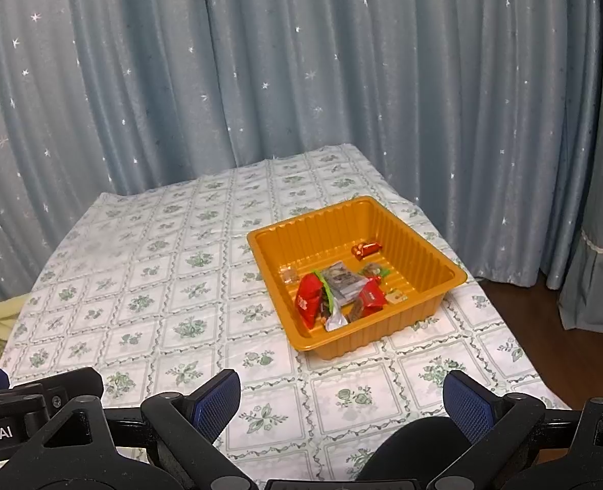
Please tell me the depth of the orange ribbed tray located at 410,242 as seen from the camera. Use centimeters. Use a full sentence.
The estimated depth of the orange ribbed tray located at 410,242 from the camera is 51.4 cm.

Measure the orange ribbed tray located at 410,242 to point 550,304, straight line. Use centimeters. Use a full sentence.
distance from the orange ribbed tray located at 410,242 to point 550,304 is roughly 129.5 cm

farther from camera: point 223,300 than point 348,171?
no

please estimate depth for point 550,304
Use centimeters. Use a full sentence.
Point 550,304 appears at a camera distance of 139.1 cm.

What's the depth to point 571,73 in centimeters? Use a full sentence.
The depth at point 571,73 is 98.8 cm.

